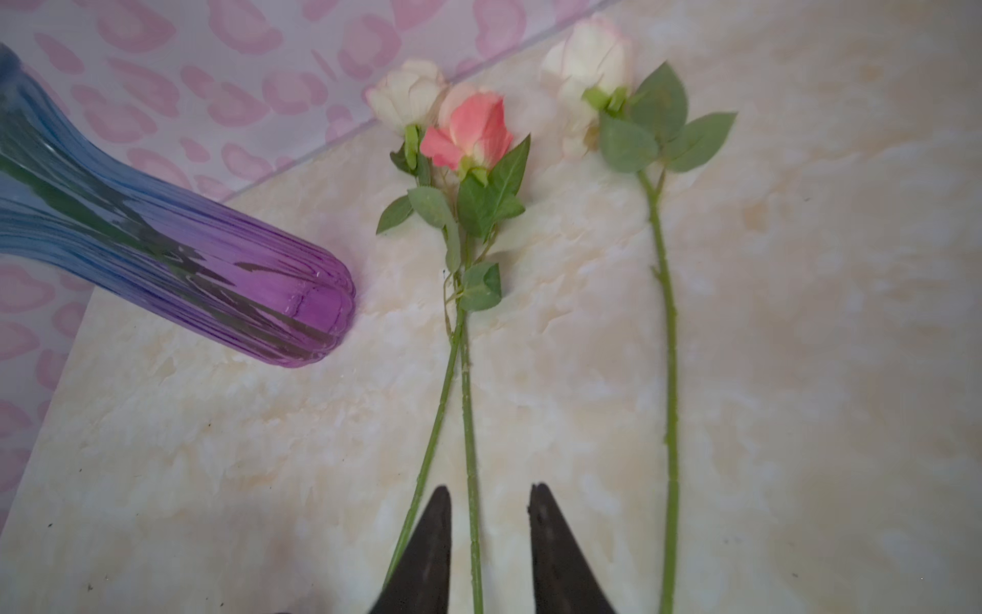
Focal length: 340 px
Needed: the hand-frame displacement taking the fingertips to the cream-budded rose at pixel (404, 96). Looks like 3 in to the left, 4 in up and 12 in forward.
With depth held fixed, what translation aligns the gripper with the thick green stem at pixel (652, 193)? Adjust 5 in to the right and 2 in up.
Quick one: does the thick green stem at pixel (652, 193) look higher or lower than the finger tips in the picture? The thick green stem at pixel (652, 193) is higher in the picture.
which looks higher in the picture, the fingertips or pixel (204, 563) In the picture, the fingertips appear higher than pixel (204, 563).
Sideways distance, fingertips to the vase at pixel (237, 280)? It's 7 in to the left.
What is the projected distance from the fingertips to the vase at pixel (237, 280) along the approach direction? It's 6 in.
